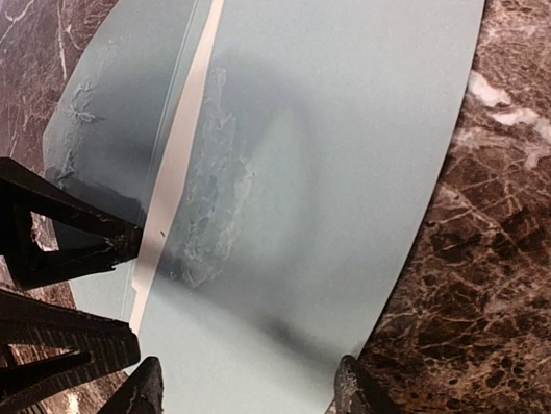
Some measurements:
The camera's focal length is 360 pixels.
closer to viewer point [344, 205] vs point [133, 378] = point [133, 378]
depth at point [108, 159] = 16.6 cm
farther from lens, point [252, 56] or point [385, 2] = point [252, 56]
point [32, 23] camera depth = 25.6 cm
